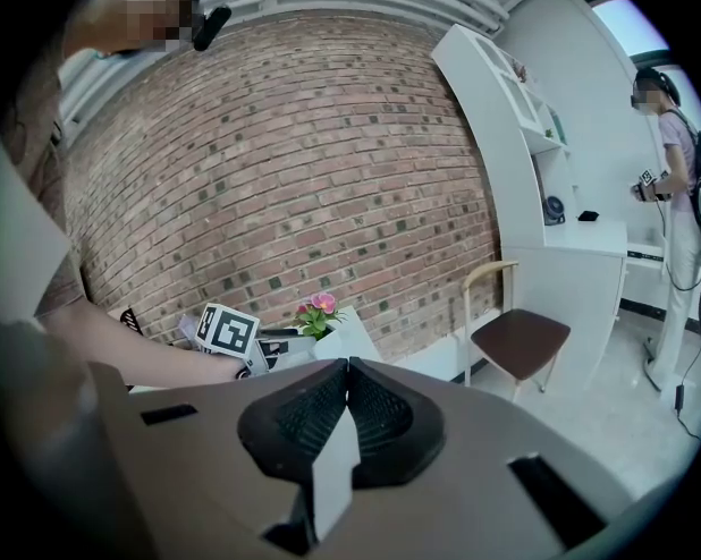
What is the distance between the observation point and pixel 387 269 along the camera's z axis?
689 mm

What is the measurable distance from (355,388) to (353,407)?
0.017 metres

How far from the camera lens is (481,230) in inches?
30.06

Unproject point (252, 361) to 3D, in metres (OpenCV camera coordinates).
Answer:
(-0.149, 0.124, 0.227)

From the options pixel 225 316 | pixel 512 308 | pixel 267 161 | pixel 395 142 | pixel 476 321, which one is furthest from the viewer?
pixel 476 321

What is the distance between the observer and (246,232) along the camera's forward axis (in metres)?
0.557

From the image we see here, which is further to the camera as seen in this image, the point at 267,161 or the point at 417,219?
the point at 417,219

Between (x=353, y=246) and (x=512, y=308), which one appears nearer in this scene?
(x=353, y=246)

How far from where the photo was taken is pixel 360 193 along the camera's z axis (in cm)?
61.1

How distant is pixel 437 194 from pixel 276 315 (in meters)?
0.864

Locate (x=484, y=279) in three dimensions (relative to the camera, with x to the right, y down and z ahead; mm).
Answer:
(764, 1, 826)

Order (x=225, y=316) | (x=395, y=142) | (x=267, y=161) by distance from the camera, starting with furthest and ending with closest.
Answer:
(x=395, y=142), (x=267, y=161), (x=225, y=316)

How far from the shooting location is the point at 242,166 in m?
0.504

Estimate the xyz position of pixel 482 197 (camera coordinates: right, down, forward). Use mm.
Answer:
(717, -443, 733)

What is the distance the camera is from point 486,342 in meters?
0.610

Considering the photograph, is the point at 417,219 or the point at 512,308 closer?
the point at 417,219

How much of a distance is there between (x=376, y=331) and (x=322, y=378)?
0.687 m

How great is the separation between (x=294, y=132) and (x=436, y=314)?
1.016 meters

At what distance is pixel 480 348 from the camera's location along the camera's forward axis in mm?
602

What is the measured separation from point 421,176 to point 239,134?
2.528 feet

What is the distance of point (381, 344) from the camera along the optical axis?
2.464 feet

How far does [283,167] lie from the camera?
1.760ft

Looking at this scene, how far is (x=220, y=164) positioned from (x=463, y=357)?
1508 millimetres
